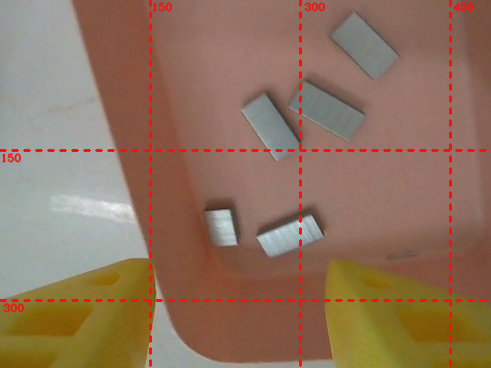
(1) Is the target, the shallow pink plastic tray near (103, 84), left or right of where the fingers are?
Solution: Left
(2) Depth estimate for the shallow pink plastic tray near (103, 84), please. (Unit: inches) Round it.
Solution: 5 inches
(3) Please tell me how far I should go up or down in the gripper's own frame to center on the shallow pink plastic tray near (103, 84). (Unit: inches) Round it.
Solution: Up 1 inch
